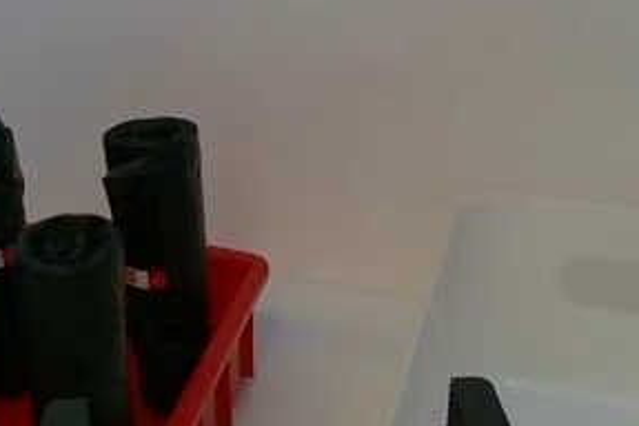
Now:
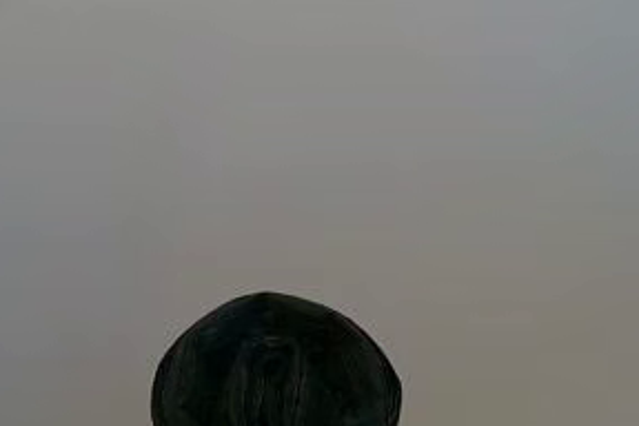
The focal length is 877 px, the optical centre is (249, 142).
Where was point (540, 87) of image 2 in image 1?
out of view
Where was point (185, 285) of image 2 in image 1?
out of view
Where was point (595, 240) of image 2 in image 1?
out of view
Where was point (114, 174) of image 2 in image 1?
out of view
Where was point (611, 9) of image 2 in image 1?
out of view
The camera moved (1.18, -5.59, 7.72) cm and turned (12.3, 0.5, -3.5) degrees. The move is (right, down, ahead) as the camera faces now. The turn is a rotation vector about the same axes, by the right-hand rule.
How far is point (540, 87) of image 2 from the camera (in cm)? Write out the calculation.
Same point in image 1: out of view, so can't triangulate
Depth by eye ~ 40.9 cm
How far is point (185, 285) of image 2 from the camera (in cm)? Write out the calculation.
Same point in image 1: out of view, so can't triangulate
Depth by eye ~ 48.4 cm
